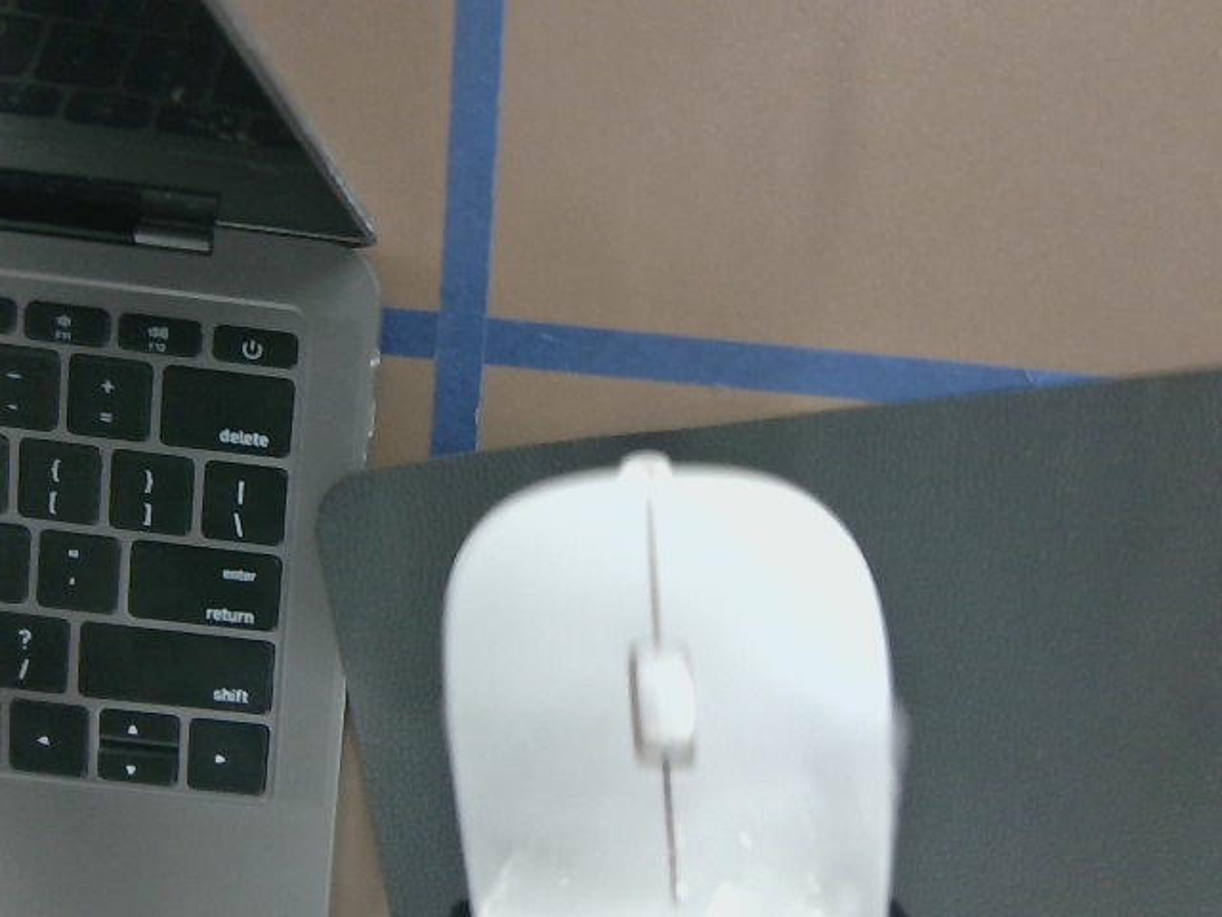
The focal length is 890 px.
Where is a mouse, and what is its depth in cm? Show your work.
Pixel: (673, 730)
Edge pixels: (443, 684), (890, 684)
Size in pixels = 890 - 443 = 447 px
Real size ~ 8.6 cm
Depth = focal length * real size / size in pixels = 890 * 8.6 / 447 = 17.1 cm
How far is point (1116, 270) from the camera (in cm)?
18.3
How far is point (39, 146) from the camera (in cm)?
13.7
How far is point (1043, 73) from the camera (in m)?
0.177
